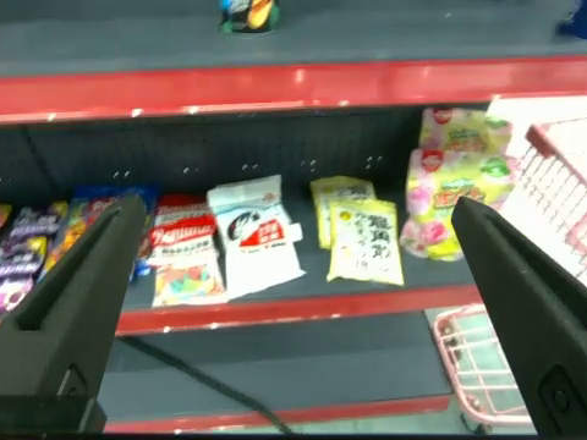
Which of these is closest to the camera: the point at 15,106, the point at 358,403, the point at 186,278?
the point at 15,106

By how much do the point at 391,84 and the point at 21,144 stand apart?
0.697 meters

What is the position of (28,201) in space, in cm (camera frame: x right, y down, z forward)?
(-56.0, -4.0, 81.8)

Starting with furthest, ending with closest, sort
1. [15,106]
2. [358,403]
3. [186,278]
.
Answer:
[358,403] → [186,278] → [15,106]

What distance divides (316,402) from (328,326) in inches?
7.89

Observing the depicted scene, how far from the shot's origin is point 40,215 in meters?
0.769

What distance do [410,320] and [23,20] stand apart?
3.437ft

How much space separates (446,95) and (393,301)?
41.4 centimetres

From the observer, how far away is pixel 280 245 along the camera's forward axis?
72.5 cm

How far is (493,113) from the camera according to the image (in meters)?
0.808

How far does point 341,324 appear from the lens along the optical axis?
1093 millimetres

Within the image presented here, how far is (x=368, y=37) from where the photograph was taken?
1.416 feet

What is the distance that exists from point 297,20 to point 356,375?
2.746 feet

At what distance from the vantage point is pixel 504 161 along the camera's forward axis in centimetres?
67.5

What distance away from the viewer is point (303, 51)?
1.320 feet

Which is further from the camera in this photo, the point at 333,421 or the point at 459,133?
the point at 333,421

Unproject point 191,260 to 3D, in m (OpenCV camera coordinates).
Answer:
(-0.178, 0.072, 0.691)

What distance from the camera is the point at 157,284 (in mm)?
678

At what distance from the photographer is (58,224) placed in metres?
0.752

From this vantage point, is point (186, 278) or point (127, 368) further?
point (127, 368)

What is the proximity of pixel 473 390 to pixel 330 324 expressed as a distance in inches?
15.93

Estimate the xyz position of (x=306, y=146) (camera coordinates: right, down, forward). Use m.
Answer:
(0.025, -0.150, 0.831)

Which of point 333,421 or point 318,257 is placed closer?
point 318,257
